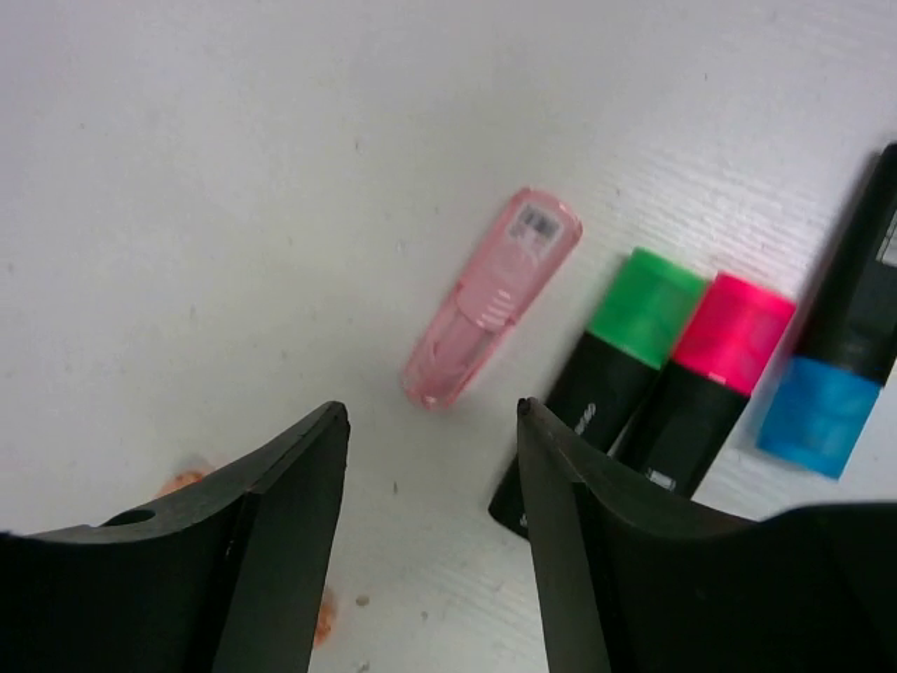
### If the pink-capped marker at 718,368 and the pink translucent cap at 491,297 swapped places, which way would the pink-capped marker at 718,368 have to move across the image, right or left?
left

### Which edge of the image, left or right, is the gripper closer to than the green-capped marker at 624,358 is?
left

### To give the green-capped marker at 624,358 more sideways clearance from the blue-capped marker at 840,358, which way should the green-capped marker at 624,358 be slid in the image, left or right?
left

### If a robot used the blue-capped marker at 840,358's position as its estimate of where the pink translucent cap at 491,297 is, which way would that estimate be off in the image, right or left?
right

